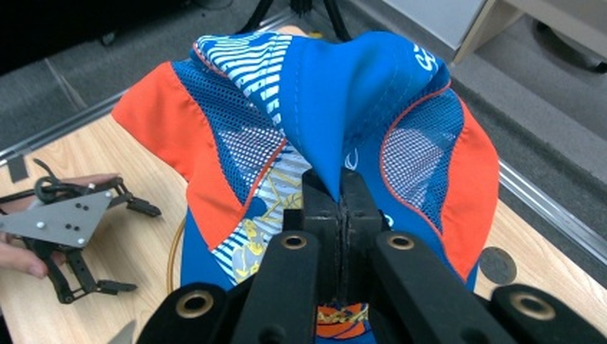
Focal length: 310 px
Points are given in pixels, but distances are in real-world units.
**Compute the norm of the vector from pixel <50, 73> to pixel <563, 267>.**
181.5 cm.

**Is pixel <277, 158> at less than 20 cm from the camera?**
Yes.

**In this photo, does pixel <30, 271> lie less than 20 cm from the point the shot was taken from?**
No.

**is pixel <563, 267> nearer to camera compared to pixel <581, 185>**
Yes.

**Can you tell how far pixel <50, 73> is from the camera?**
135.1 cm.

**Would pixel <514, 101> be more than 60 cm from the camera in this shot?**
Yes.

**Let me check the distance from pixel <277, 158> to pixel <35, 91>.**
166.0 cm.

**Are the camera and pixel <35, 91> less than 300 cm apart?**
Yes.

